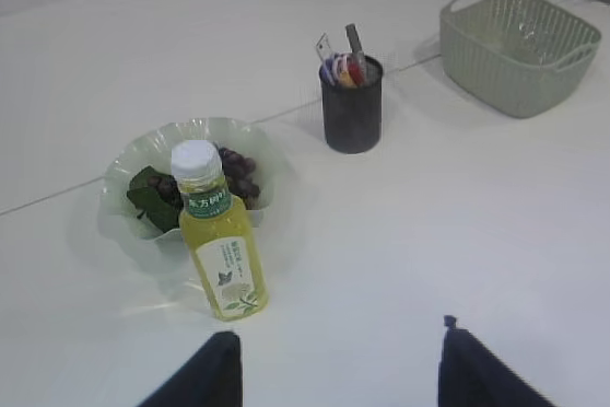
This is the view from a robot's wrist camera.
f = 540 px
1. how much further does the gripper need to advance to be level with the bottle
roughly 13.4 inches
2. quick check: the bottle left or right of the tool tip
left
